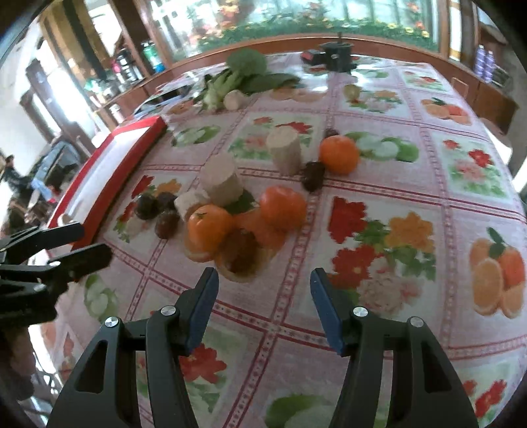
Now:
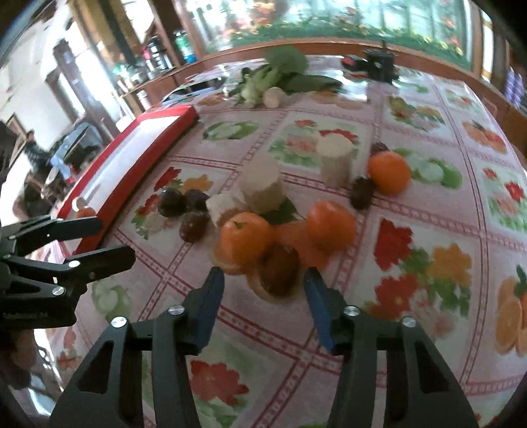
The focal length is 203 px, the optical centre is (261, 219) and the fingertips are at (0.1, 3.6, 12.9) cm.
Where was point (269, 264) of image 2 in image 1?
[231, 248]
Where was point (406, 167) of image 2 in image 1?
[355, 148]
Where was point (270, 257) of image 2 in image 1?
[230, 241]
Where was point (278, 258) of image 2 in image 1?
[238, 242]
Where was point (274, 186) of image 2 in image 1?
[230, 180]
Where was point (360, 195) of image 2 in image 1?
[311, 178]
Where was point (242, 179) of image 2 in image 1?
[203, 178]
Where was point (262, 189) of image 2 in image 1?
[219, 184]
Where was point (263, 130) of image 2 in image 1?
[224, 132]
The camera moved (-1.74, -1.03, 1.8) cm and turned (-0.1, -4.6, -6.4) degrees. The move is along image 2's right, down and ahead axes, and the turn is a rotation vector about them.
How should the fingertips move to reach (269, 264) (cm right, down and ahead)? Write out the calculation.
Match in image 1: (231, 248)
Lens distortion: small
With the camera's turn undone = (231, 248) rotated by (0.1, 4.6, 6.4) degrees = (244, 245)
Shift in x = 244 - 269 = -25 px
Pixels from centre = 244 - 261 = -17 px
Depth = (focal length × move right - pixels from centre × move ahead) / shift = (203 × (-1.74) - (-17) × 1.8) / (-25) = (-353.22 - (-30.6)) / (-25) = -322.62 / (-25) = 12.9 cm
Right of the camera = (x - centre x) × depth / focal length = (269 - 261) × 12.9 / 203 = 0.5 cm
Down from the camera = (y - centre y) × depth / focal length = (264 - 219) × 12.9 / 203 = 2.9 cm
Offset = (right, down, depth) - fingertips = (0.5, 2.9, 12.9) - (0.1, 3.6, 12.9) = (0.4, -0.7, 0.0) cm
Between the fingers? yes
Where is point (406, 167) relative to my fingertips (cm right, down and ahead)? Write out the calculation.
Match in image 1: (355, 148)
Lens distortion: too large to triangulate
Estimated depth ≈ 12.2 cm
Right of the camera ≈ 11.0 cm
Down from the camera ≈ -4.0 cm
Offset = (right, down, depth) - fingertips = (11.0, -4.0, 12.2) - (0.1, 3.6, 12.9) = (10.9, -7.6, -0.7) cm
Between the fingers? no
